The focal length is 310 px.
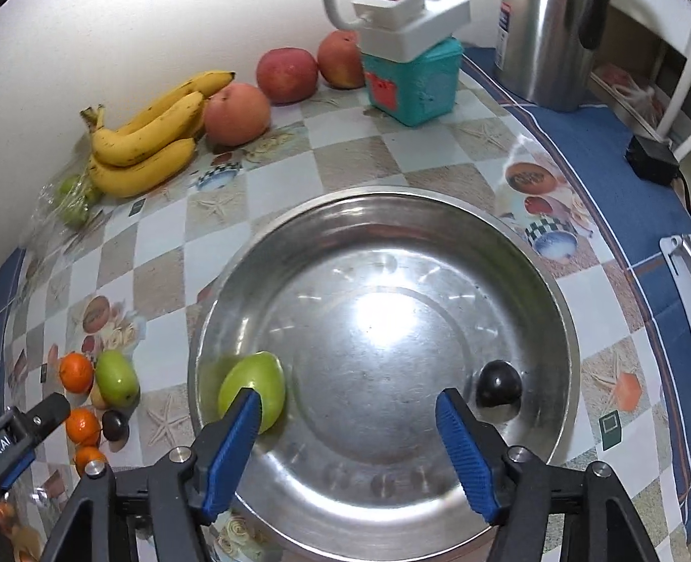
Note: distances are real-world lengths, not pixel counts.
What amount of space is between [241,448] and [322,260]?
150 mm

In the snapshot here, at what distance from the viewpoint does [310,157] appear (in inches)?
10.57

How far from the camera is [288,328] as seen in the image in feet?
0.668

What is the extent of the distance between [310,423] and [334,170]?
199 millimetres

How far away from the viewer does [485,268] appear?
18.9cm

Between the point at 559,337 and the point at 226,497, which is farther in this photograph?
the point at 559,337

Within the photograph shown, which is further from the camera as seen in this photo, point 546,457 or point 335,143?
point 335,143

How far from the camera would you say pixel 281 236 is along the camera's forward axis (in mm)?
203

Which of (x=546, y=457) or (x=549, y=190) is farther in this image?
(x=549, y=190)

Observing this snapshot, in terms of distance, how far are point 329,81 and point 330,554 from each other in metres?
0.426

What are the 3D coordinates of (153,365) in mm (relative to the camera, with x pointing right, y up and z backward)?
(-156, -64, -209)

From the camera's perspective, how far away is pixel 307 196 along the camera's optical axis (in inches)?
9.76

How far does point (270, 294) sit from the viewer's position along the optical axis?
0.209 meters

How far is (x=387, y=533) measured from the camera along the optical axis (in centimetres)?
13.1

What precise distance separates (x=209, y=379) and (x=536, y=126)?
0.376 metres

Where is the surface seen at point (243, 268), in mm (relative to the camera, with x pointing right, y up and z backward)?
(-66, 9, -196)

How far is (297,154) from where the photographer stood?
27.3cm
